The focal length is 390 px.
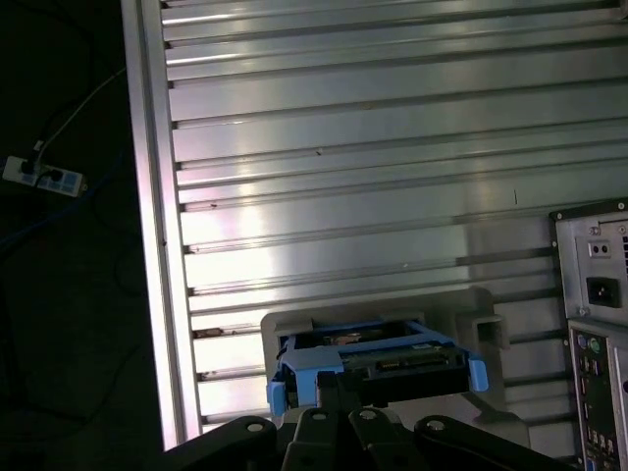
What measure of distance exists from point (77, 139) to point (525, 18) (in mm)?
1246

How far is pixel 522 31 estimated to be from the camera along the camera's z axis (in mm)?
380

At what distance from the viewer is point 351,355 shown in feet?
0.766

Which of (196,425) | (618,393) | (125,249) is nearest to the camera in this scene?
(618,393)

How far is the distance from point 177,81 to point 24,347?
1.184 m

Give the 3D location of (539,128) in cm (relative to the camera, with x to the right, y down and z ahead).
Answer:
(22.2, -11.1, 37.6)

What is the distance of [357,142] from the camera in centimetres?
37.4

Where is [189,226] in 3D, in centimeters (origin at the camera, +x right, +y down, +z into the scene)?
(-11.6, -1.4, 36.8)

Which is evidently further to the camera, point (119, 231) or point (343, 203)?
point (119, 231)

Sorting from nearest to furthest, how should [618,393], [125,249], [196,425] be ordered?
[618,393] → [196,425] → [125,249]

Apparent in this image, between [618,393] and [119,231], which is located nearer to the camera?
[618,393]

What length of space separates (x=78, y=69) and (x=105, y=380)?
967 millimetres

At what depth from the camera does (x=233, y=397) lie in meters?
0.362

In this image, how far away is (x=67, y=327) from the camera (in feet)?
3.839

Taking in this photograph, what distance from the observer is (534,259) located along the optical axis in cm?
37.1

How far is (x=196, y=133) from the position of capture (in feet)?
1.215

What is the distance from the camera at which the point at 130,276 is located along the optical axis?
1.182m

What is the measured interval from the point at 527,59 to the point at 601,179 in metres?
0.138

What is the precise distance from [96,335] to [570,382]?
1.219 meters

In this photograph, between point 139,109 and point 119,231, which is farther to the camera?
point 119,231

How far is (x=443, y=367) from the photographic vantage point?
21.2 centimetres

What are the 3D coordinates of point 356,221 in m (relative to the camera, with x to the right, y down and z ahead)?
(0.042, -0.019, 0.370)

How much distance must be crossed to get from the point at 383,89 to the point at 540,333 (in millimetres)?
279
